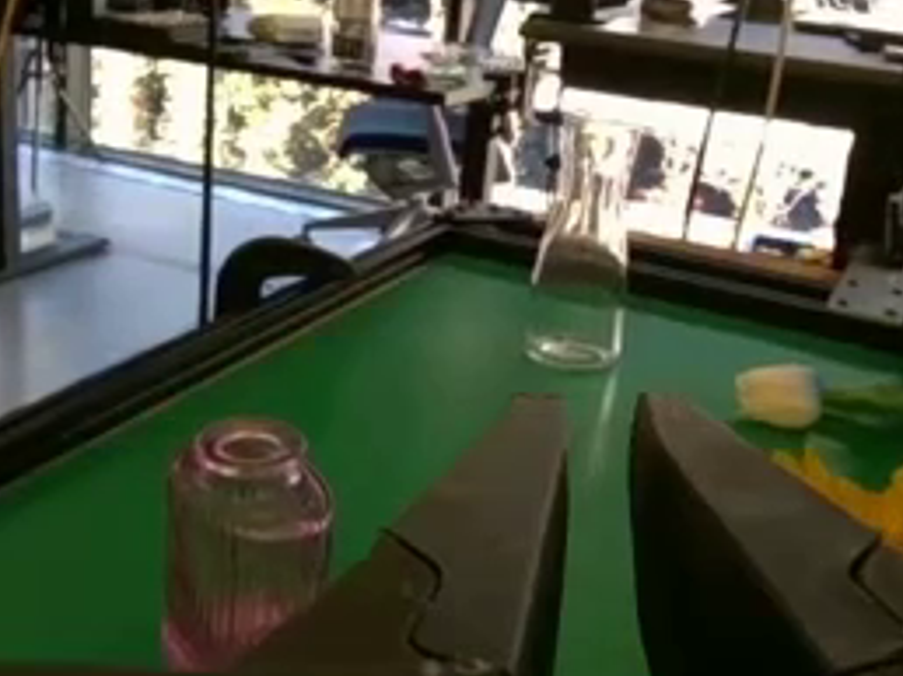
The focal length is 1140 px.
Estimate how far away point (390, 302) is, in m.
0.718
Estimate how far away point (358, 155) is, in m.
3.092
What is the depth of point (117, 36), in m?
2.271
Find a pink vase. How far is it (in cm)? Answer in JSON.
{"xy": [250, 537], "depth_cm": 33.3}
